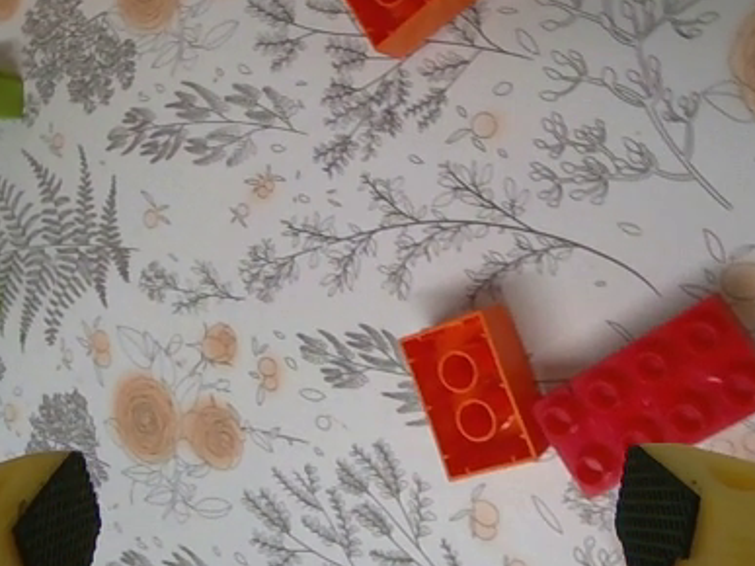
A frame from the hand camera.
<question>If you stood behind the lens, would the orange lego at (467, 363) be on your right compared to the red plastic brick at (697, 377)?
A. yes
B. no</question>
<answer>B</answer>
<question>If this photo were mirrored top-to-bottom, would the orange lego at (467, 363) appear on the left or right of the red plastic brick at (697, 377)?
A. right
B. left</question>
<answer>B</answer>
